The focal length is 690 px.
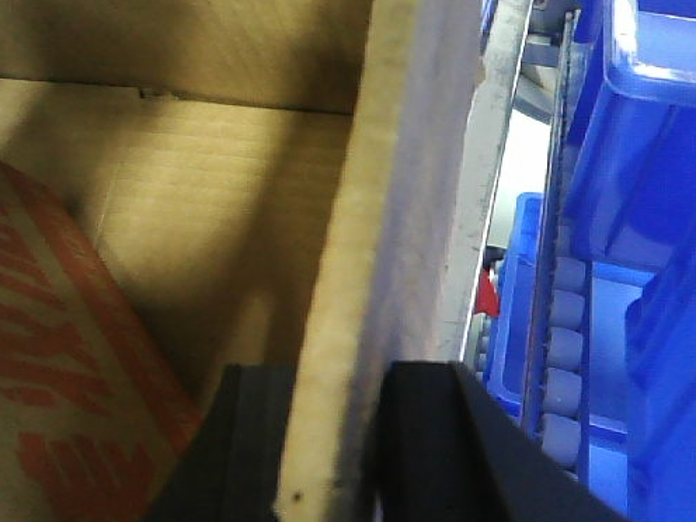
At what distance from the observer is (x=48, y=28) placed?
27.9 centimetres

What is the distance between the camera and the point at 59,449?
19.3 cm

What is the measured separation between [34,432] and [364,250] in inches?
5.69

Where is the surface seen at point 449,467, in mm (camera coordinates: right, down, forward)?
(13, 26, 89)

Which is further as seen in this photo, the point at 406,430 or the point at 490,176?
the point at 490,176

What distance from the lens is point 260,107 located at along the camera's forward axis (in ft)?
1.002

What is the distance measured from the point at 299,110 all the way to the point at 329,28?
0.211 feet

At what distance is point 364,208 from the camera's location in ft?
0.281

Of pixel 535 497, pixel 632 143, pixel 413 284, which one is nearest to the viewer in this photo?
pixel 535 497

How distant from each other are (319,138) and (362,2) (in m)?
0.083

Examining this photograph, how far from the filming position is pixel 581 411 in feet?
1.552

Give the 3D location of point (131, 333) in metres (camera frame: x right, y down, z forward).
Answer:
(-0.080, 0.027, 0.259)

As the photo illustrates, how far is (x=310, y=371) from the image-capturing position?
85 mm

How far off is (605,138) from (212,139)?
10.92 inches

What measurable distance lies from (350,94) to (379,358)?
7.95 inches

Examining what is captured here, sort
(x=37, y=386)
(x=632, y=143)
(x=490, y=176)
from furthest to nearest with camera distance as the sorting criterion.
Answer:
(x=490, y=176) > (x=632, y=143) > (x=37, y=386)

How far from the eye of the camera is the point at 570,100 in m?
0.674

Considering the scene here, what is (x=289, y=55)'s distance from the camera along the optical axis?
0.263 metres

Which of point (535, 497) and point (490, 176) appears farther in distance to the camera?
point (490, 176)

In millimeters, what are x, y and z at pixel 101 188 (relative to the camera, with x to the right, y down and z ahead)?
(-108, -32, 302)

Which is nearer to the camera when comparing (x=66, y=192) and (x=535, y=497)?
(x=535, y=497)

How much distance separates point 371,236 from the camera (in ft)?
0.277

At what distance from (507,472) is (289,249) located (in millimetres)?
207
